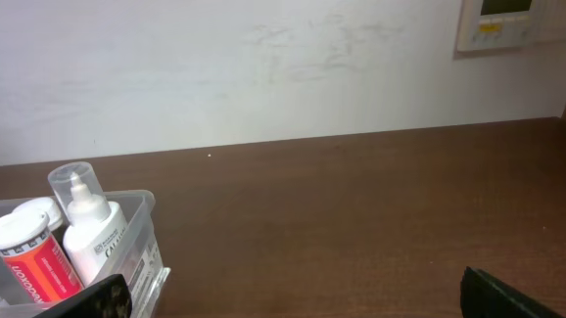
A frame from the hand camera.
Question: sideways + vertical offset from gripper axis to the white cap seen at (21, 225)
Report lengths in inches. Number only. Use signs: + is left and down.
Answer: [+6.4, +1.5]

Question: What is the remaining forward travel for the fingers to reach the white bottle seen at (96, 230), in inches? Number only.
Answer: 5.2

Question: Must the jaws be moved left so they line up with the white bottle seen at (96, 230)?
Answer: Yes

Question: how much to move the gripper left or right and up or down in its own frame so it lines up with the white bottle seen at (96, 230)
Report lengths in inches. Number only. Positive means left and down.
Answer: [+5.7, +2.8]

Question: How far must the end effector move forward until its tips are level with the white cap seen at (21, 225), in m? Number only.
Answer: 0.092

